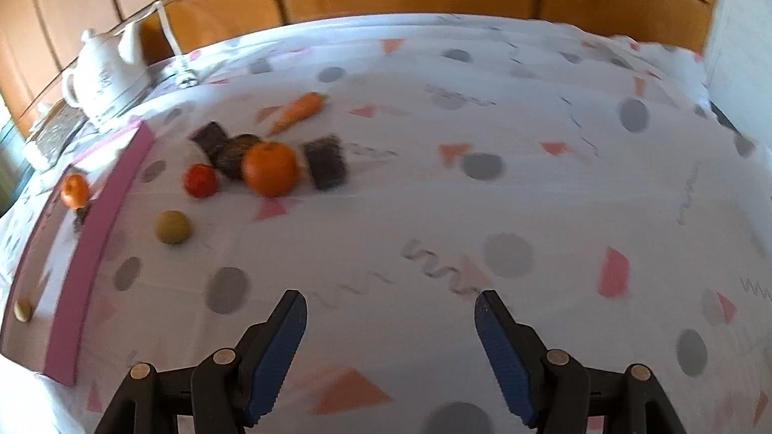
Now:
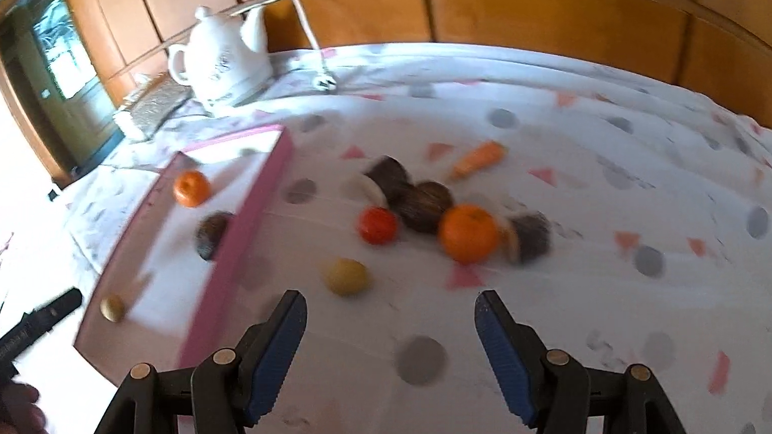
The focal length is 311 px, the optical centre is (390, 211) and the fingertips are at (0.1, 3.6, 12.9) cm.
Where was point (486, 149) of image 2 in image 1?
[304, 100]
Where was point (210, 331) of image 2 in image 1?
[81, 305]
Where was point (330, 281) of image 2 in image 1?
[160, 235]
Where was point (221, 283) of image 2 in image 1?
[87, 260]
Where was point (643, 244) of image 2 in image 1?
[476, 152]
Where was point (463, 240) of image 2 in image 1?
[259, 172]
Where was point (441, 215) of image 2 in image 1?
[243, 156]
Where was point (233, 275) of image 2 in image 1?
[101, 253]
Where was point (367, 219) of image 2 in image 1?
[189, 176]
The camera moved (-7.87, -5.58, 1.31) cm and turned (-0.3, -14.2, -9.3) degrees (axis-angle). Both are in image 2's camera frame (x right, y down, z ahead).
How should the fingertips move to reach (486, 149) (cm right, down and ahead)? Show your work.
Match in image 1: (304, 100)
Lens distortion: too large to triangulate
Depth by eye ~ 26.2 cm
Right of the camera ~ 8.5 cm
Down from the camera ~ -5.5 cm
From the fingertips = (right, down, depth) - fingertips = (8.5, -5.5, 26.2) - (0.1, 3.6, 12.9) = (8.4, -9.1, 13.3) cm
Between the fingers? no
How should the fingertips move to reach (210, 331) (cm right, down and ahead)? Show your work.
Match in image 1: (81, 305)
Lens distortion: too large to triangulate
Depth by eye ~ 18.4 cm
Right of the camera ~ -13.0 cm
Down from the camera ~ 8.6 cm
From the fingertips = (right, down, depth) - fingertips = (-13.0, 8.6, 18.4) - (0.1, 3.6, 12.9) = (-13.1, 5.0, 5.5) cm
Between the fingers? no
